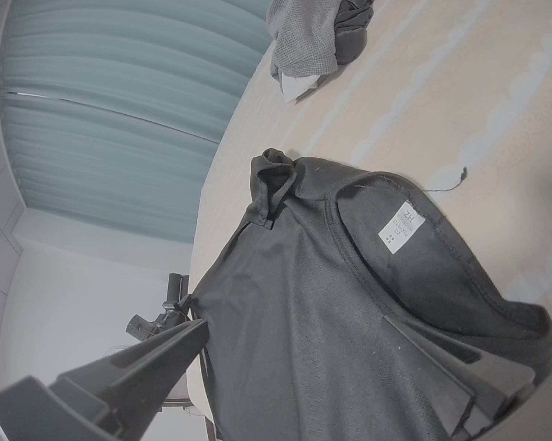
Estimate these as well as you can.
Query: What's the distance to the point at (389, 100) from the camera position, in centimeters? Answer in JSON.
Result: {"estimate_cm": 13.5}
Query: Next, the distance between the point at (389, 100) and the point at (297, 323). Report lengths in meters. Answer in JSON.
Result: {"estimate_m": 0.220}
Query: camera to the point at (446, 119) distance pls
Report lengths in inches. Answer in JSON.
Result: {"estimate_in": 3.6}
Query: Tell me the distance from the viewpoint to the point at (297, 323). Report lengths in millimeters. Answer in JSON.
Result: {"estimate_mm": 164}
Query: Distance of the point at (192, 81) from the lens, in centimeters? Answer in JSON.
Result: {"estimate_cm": 115.7}
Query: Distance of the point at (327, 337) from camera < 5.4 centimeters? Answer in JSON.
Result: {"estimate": false}
